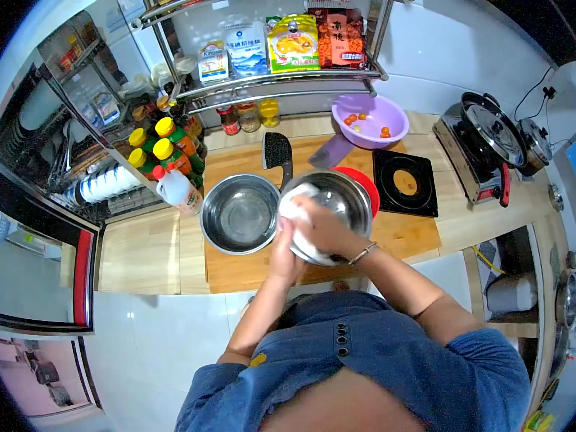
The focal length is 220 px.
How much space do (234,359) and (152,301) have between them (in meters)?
1.514

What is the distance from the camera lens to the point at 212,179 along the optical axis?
69.4 cm

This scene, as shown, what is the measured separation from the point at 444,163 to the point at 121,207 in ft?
4.220

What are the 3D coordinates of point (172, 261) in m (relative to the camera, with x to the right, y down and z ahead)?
(-0.362, 0.139, 0.611)

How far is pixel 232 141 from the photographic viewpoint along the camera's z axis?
0.754 m

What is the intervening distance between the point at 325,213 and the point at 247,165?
1.501 feet

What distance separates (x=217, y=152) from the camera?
28.26 inches

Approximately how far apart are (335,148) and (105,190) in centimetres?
81.2

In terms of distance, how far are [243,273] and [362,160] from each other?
0.520 metres

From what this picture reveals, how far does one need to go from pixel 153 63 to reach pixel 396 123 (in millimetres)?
854

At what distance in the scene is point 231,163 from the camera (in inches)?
28.18

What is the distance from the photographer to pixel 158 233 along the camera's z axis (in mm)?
645

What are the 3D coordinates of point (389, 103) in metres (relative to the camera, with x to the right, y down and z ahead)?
(0.376, -0.425, 0.688)

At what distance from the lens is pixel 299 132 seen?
2.419 ft

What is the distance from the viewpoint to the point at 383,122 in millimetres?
720

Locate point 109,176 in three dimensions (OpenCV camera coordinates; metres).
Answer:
(-0.561, -0.124, 0.517)

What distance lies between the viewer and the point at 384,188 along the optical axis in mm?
625

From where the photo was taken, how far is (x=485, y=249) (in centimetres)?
117.7
